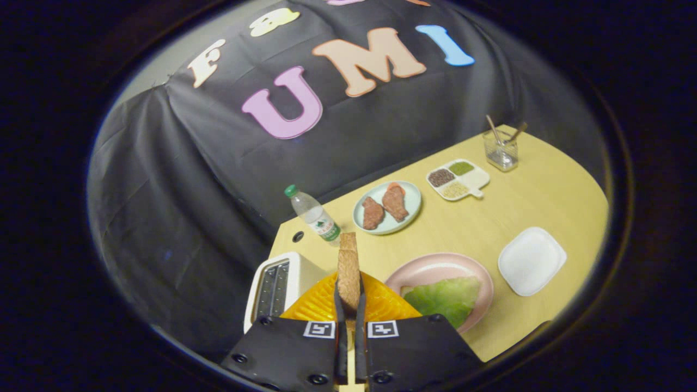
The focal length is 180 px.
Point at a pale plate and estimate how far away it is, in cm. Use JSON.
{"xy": [390, 226], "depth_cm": 44.3}
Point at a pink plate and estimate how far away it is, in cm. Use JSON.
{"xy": [436, 267], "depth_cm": 28.8}
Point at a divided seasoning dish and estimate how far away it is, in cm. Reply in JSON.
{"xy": [456, 178], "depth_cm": 43.8}
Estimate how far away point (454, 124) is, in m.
0.627
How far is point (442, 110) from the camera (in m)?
0.594
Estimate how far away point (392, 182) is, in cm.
55.9
